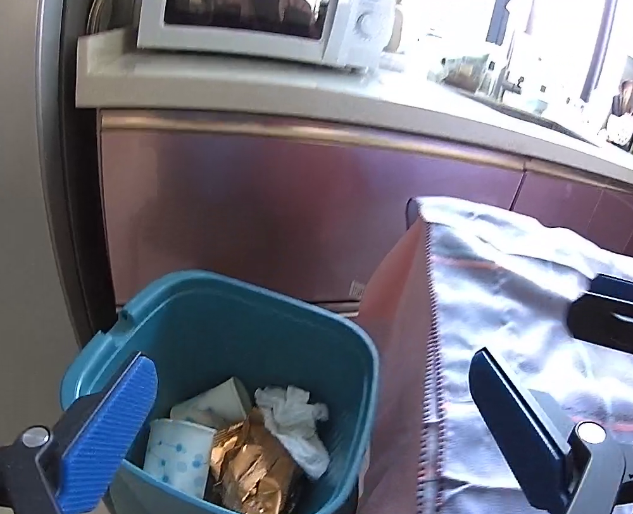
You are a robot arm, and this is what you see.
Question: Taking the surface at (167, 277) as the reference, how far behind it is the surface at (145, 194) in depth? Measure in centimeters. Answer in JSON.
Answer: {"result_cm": 19.4}

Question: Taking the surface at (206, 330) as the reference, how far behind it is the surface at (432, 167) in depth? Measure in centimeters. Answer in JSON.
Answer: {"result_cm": 23.6}

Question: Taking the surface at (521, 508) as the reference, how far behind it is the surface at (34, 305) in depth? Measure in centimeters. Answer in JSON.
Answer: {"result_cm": 31.4}

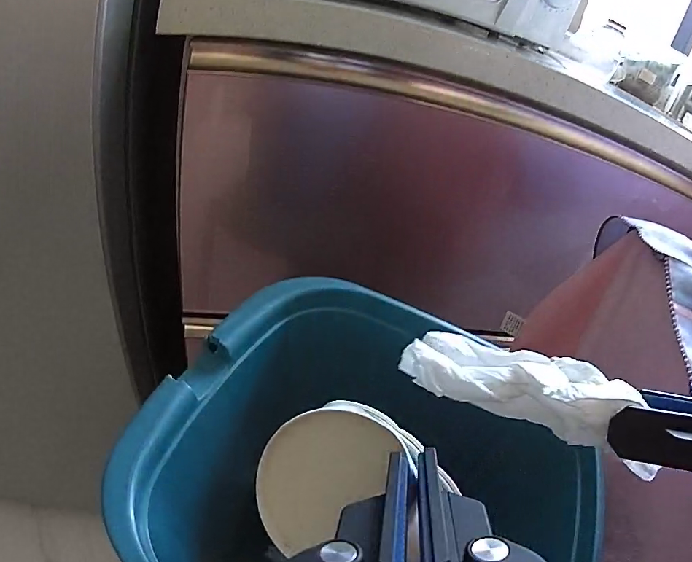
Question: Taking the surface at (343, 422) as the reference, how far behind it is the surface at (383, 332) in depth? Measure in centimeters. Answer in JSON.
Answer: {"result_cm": 11.7}

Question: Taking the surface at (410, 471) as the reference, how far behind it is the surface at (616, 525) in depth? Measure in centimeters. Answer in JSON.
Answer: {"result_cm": 4.6}

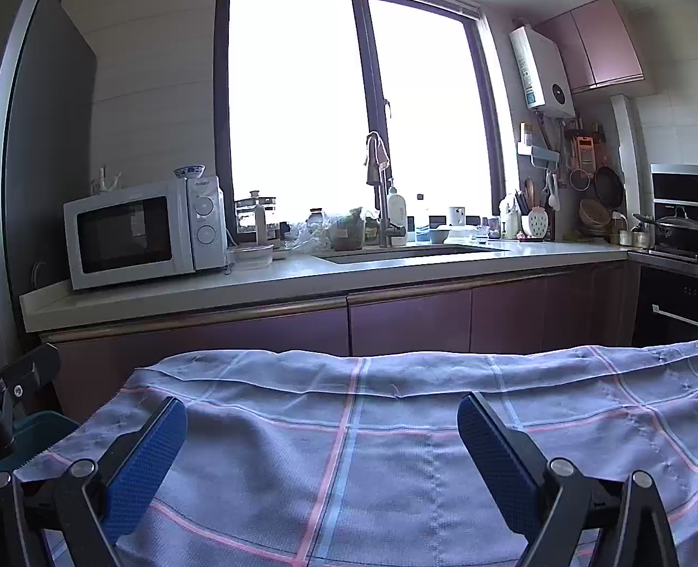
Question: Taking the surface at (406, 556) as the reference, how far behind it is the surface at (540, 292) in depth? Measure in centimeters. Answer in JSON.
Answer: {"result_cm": 76.9}

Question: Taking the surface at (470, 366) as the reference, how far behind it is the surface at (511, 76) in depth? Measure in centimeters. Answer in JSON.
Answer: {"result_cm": 109.3}

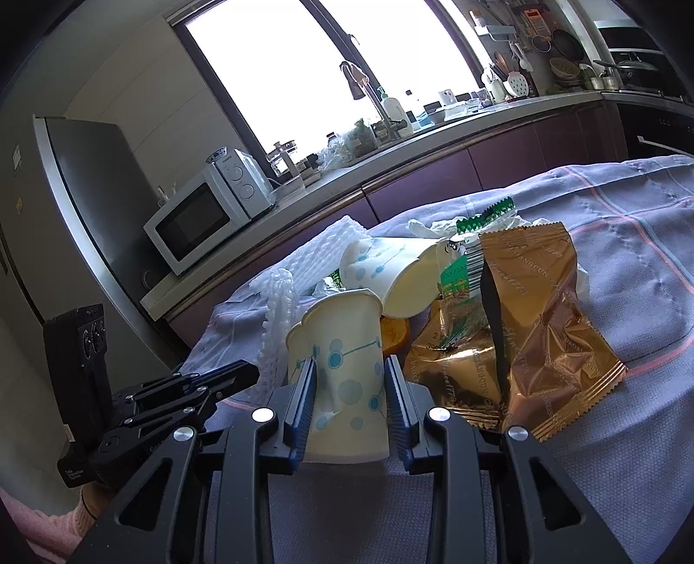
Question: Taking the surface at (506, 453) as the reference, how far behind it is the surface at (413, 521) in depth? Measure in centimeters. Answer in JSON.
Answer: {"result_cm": 3.2}

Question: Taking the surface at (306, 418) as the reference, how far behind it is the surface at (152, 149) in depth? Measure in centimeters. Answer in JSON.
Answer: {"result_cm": 79.0}

